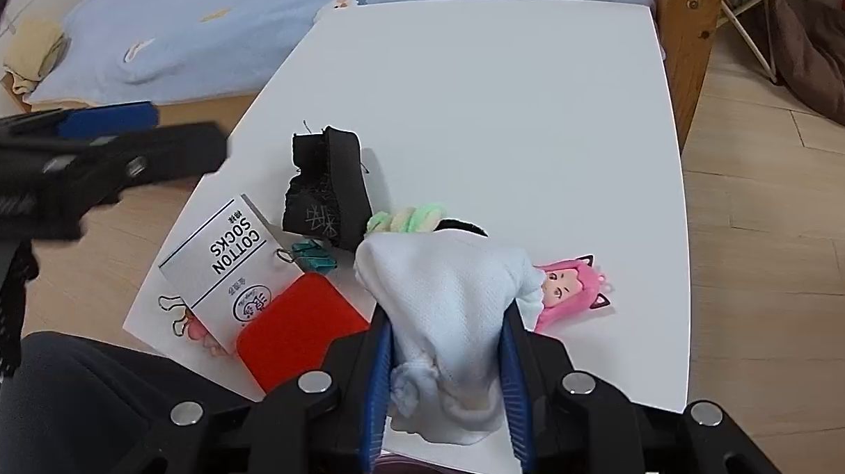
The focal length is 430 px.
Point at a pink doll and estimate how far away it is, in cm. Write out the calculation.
Position in the image: (571, 288)
Edge pixels: (561, 261), (572, 315)
Size in the image = √((572 − 561)² + (315 − 261)²) = 55 px
Actual size ≈ 2.5 cm
Distance from the camera = focal length × actual size ÷ size in the image = 430 × 2.5 ÷ 55 = 19.5 cm
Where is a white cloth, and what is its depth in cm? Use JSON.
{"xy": [447, 288], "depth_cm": 10.5}
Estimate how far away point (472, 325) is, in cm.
10.2
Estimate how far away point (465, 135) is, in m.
0.28
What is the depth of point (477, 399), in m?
0.11
